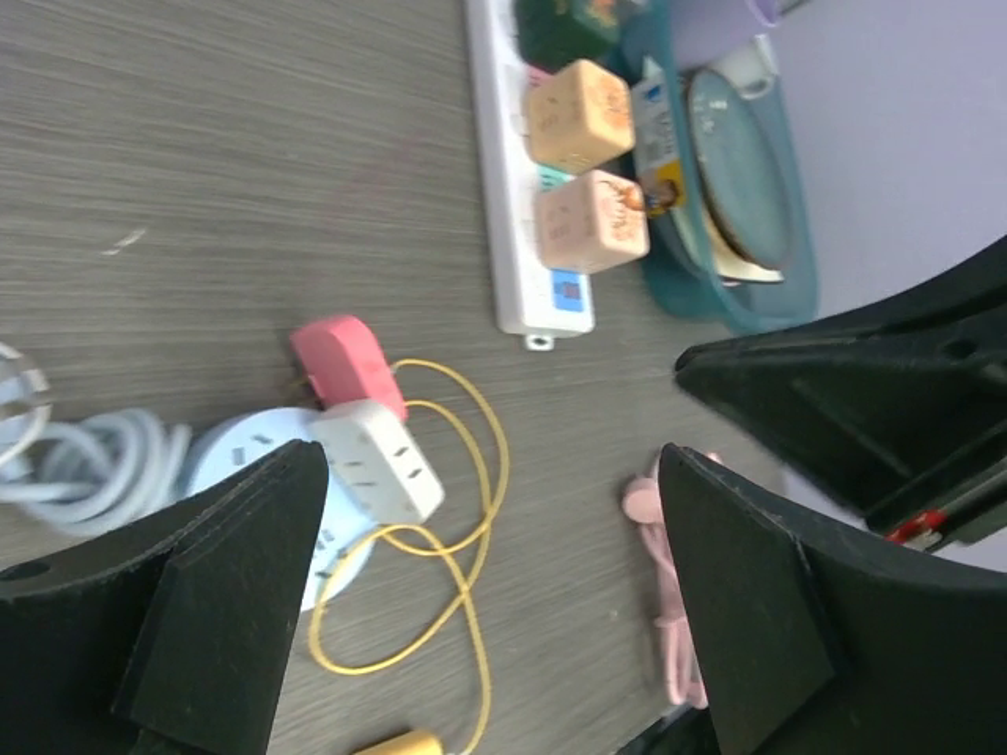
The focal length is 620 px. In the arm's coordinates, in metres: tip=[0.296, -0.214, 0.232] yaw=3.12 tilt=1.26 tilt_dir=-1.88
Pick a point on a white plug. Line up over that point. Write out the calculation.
White plug: at (375, 456)
Spot straight below the gripper: (202, 506)
Gap right in the image ~ 0.049 m
Gap up in the image ~ 0.021 m
Image right, in the arm's axes = (cos(yaw), sin(yaw)) = (cos(3.12), sin(3.12)) = (-1.000, 0.022)
Image up, in the arm's axes = (-sin(yaw), cos(yaw)) = (-0.022, -1.000)
Move = gap right * image right + gap up * image up = 0.049 * (-1.000, 0.022) + 0.021 * (-0.022, -1.000) = (-0.049, -0.020) m
Target = tip + move = (0.296, -0.214) + (-0.049, -0.020) = (0.247, -0.234) m
Length of the move = sqrt((-0.049)**2 + (-0.020)**2) = 0.053 m
Lined up before the move (within 0.02 m)? 0.053 >= 0.02, so no
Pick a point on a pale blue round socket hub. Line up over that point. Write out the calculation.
Pale blue round socket hub: at (239, 441)
Spot straight below the gripper: (202, 506)
Gap right in the image ~ 0.003 m
Gap up in the image ~ 0.028 m
Image right, in the arm's axes = (cos(yaw), sin(yaw)) = (cos(3.12), sin(3.12)) = (-1.000, 0.022)
Image up, in the arm's axes = (-sin(yaw), cos(yaw)) = (-0.022, -1.000)
Move = gap right * image right + gap up * image up = 0.003 * (-1.000, 0.022) + 0.028 * (-0.022, -1.000) = (-0.004, -0.028) m
Target = tip + move = (0.296, -0.214) + (-0.004, -0.028) = (0.292, -0.242) m
Length of the move = sqrt((-0.004)**2 + (-0.028)**2) = 0.028 m
Lined up before the move (within 0.02 m)? 0.028 >= 0.02, so no
